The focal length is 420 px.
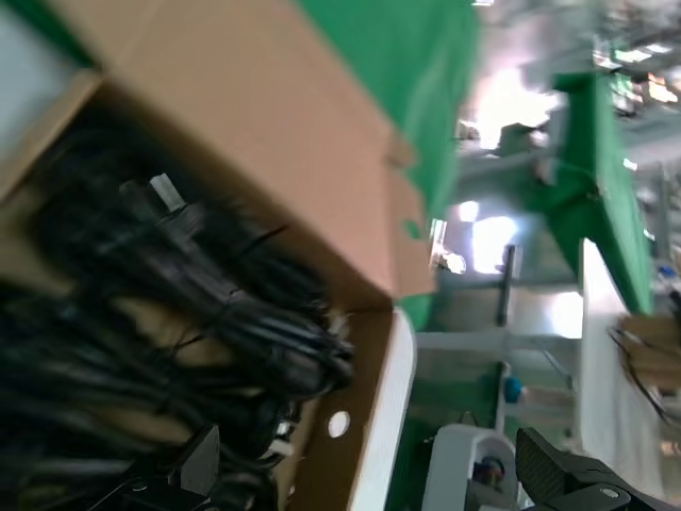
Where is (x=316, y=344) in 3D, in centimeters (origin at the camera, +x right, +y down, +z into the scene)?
(-1.6, 5.3, 25.5)

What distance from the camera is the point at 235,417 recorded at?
24.0cm

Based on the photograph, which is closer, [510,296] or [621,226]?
[621,226]

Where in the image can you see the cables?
(160, 308)

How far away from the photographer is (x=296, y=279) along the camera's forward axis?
10.91 inches

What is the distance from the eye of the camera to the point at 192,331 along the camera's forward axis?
24.9cm

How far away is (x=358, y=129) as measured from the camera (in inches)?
15.80

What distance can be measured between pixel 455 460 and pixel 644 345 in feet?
2.531

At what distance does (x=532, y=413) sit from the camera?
2.017 m

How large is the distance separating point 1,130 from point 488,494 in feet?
5.718

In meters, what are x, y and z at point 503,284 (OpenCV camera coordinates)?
(0.985, 0.163, 2.546)

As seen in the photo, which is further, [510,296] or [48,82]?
[510,296]

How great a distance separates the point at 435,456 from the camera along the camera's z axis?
1.577 meters

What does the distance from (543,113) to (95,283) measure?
3.847 meters

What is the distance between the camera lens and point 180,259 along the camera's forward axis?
19.2cm

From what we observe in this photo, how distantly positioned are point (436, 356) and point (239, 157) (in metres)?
1.811

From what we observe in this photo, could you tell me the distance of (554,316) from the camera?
3152 mm

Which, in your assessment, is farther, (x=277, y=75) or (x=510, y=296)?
(x=510, y=296)
